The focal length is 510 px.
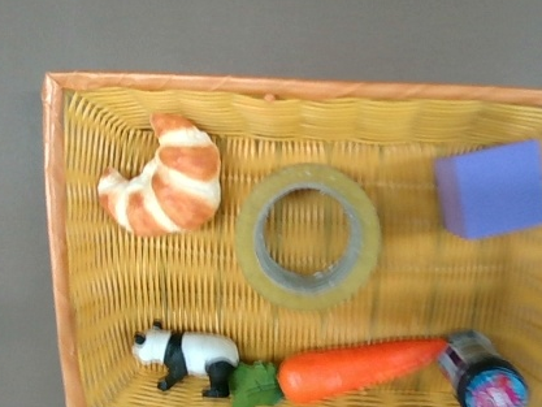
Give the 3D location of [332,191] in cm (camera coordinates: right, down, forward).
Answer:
(4.5, -0.8, 37.3)

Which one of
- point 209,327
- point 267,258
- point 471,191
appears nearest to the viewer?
point 471,191

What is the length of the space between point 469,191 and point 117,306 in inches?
11.83

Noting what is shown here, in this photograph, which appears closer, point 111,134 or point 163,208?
point 163,208

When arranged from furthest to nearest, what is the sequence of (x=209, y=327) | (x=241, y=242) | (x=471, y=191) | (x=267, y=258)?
(x=209, y=327) > (x=267, y=258) > (x=241, y=242) > (x=471, y=191)

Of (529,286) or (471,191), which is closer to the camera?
(471,191)

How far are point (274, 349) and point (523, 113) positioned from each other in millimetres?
274

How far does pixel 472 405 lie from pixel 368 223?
0.495 ft

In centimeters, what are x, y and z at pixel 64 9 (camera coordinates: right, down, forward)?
(-16.8, -15.7, 43.6)

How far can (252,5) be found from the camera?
0.423 m

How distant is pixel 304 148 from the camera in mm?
427

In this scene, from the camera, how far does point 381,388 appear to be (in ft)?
1.383

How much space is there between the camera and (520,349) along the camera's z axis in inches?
15.74

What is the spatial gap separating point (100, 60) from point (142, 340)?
0.234 meters

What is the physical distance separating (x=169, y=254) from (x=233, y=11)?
0.207 metres

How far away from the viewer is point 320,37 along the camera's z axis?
42.0 cm

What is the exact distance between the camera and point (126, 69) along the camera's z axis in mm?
434

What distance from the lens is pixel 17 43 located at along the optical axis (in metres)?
0.441

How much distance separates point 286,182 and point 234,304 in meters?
0.128

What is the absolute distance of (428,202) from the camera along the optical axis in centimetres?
41.8

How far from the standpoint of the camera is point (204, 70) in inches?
16.91

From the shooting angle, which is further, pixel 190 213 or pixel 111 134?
pixel 111 134

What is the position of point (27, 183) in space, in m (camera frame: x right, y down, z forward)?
(-0.209, -0.016, 0.448)
